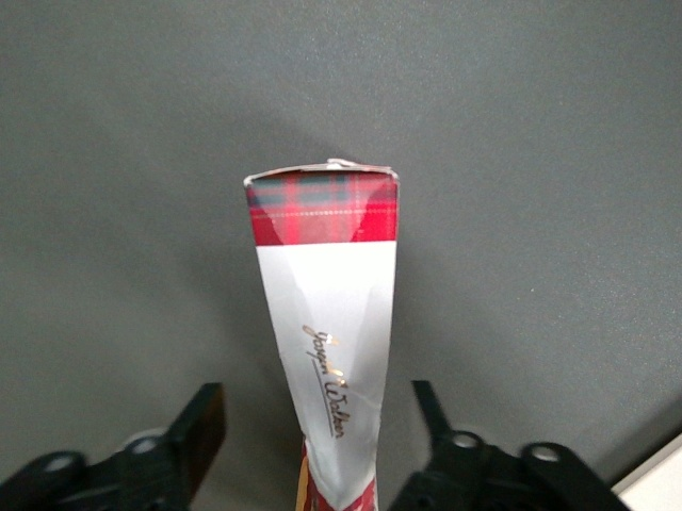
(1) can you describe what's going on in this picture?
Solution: a package with a tartan band, a white panel and gold script sits against a plain grey surface. two black gripper fingers reach in from the bottom corners, one on each side of it. a bit of something pale shows at the lower right edge.
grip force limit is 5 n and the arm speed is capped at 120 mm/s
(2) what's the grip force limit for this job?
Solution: the grip force limit is 5 n.
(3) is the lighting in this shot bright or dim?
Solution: dim
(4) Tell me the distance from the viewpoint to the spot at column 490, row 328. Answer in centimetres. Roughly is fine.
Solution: The camera sees the spot at column 490, row 328 at a depth of 22 cm.
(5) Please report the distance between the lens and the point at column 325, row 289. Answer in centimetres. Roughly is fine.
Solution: Along the camera's viewing axis, the point at column 325, row 289 is 11 cm out.
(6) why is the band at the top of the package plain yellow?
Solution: it isn't plain yellow, it's a mostly red tartan pattern.
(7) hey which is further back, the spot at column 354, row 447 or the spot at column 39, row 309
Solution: Between the spot at column 354, row 447 and the spot at column 39, row 309, the object deeper in the scene is the spot at column 39, row 309.
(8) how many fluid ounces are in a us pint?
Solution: there are 16 us fluid ounces in a us pint.
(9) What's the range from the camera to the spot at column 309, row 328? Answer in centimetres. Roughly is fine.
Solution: From where the picture was taken, the spot at column 309, row 328 is about 11 cm away.
